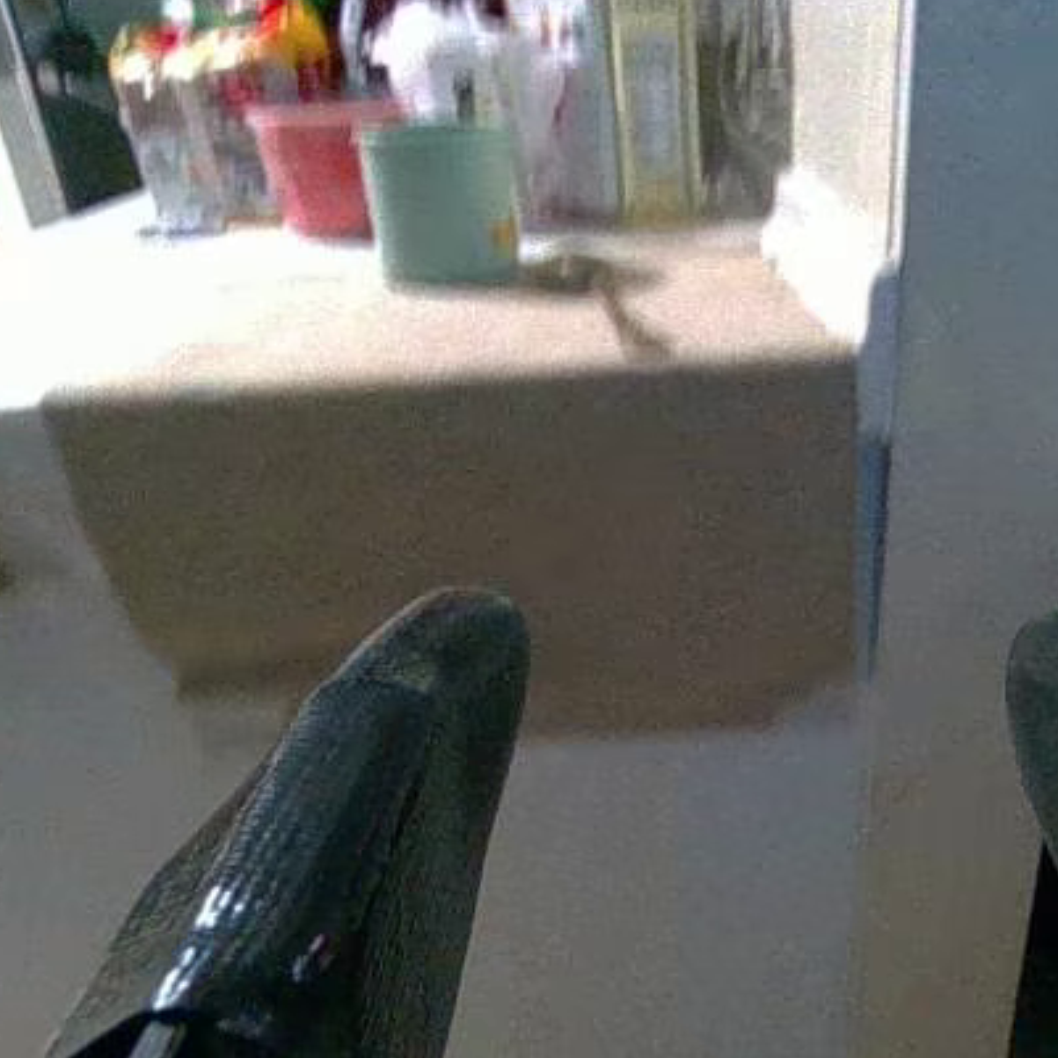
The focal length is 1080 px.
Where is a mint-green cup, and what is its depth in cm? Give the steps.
Location: (418, 236)
Edge pixels: (370, 204), (513, 204)
Size in pixels = 513 - 370 = 143 px
Physical size ≈ 6.9 cm
Depth = focal length * physical size / size in pixels = 1080 * 6.9 / 143 = 52.1 cm
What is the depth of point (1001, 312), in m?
0.39
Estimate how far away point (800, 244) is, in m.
0.53
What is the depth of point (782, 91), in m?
0.66
